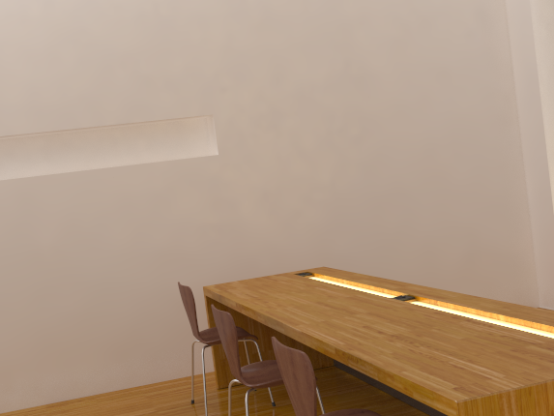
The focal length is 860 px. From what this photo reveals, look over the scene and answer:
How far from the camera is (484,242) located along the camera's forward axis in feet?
20.0

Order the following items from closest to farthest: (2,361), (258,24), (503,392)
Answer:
1. (503,392)
2. (2,361)
3. (258,24)

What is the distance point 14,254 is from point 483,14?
3.57 m

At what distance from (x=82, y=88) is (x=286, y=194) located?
1.45 m

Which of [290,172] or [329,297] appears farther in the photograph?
[290,172]

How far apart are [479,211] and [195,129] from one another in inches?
82.0

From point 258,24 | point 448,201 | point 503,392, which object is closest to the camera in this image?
point 503,392

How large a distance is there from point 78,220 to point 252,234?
1102 mm

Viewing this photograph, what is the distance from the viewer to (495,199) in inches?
240

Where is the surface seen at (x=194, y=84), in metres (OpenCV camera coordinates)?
(-0.52, -0.79, 5.52)

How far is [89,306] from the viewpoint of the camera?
5.34 meters

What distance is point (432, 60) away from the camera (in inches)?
235

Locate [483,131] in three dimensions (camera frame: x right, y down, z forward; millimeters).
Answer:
(1480, -550, 6079)

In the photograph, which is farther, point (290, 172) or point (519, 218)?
point (519, 218)

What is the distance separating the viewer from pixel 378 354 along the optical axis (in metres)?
2.60

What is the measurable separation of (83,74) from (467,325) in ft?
10.9

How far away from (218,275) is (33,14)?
1.96m

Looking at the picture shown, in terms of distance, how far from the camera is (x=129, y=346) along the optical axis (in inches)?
213

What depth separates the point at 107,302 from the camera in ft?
17.6

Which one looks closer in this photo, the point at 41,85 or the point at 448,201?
the point at 41,85

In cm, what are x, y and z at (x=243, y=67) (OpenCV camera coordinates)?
(-22, -91, 561)

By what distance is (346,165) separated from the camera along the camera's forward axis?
5798 mm

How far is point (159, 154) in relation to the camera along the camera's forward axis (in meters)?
5.68
